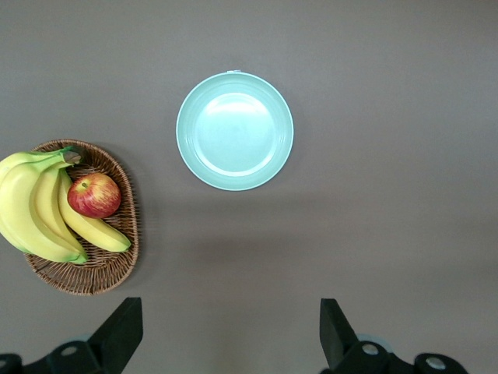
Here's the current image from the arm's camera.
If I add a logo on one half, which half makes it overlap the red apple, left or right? Left
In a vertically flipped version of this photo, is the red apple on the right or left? Left
